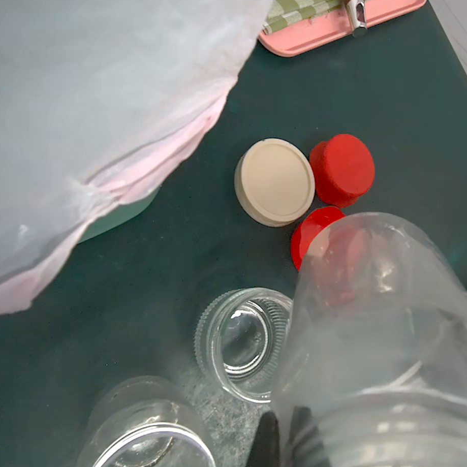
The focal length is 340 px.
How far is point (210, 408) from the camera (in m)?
0.29
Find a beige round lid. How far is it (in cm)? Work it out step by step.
Position in the image: (274, 175)
Opposite edges: (247, 151), (302, 215)
Size in pixels = sqrt((302 - 247)**2 + (215 - 151)**2) = 84 px
Physical size ~ 7.7 cm
Depth = focal length * physical size / size in pixels = 340 * 7.7 / 84 = 31.2 cm
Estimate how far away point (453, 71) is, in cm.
50.7
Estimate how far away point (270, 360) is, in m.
0.31
